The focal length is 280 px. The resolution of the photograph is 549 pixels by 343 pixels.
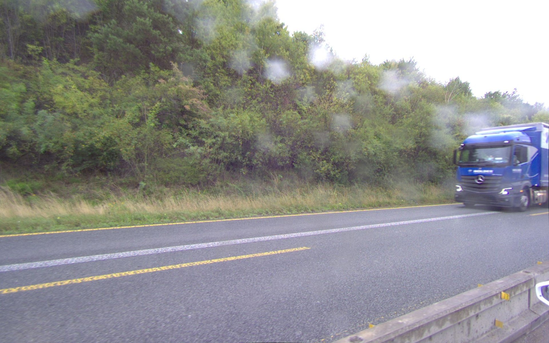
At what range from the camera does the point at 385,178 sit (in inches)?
742

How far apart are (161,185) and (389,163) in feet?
46.9

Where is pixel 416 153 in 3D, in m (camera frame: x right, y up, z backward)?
(11.55, 1.57, -23.29)

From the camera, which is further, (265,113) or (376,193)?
(265,113)

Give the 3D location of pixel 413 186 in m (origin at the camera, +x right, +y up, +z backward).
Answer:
(9.38, -0.87, -19.30)

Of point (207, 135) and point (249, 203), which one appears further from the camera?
point (207, 135)

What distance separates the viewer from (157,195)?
11009mm

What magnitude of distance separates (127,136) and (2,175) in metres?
3.94

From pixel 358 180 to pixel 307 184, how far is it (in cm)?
394

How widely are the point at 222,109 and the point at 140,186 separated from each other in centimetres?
573

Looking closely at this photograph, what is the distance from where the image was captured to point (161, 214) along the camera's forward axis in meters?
8.55

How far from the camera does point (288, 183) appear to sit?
14.8 m

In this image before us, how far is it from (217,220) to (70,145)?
5811mm

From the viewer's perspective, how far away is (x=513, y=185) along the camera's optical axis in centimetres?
1284

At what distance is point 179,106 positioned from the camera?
1373 cm

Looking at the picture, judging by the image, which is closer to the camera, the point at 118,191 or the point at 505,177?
the point at 118,191

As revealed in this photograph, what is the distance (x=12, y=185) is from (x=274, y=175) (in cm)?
1014

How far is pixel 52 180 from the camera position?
32.8 feet

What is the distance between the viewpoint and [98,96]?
12.5 meters

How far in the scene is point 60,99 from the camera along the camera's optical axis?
9.31 meters

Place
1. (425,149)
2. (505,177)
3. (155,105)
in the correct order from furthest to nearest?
1. (425,149)
2. (505,177)
3. (155,105)

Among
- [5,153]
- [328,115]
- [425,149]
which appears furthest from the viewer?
[425,149]

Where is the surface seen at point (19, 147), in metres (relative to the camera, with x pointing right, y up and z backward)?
(-8.41, 0.83, -9.21)
